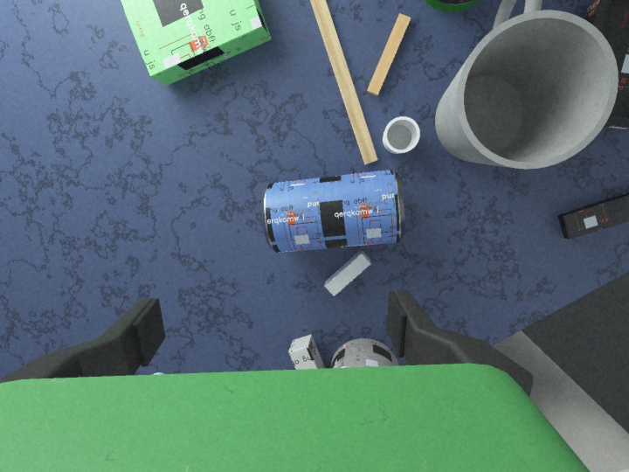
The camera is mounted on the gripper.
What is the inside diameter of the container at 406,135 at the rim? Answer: 2.6 centimeters
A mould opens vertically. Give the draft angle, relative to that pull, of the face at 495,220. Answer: 90 deg
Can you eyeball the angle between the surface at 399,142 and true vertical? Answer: 90 deg
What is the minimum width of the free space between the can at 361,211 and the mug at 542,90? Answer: 4.9 centimeters
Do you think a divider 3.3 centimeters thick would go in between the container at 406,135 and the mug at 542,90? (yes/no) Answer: no
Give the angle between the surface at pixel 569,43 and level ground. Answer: 86 deg
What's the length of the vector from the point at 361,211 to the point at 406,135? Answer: 9.8 centimeters
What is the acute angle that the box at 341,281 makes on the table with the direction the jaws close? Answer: 43 deg
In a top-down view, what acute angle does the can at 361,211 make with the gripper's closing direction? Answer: 5 deg
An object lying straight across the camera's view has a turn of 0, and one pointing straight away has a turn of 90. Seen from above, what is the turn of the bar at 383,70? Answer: 67 deg
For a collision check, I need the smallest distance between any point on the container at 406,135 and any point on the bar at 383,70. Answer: 3.0 centimeters
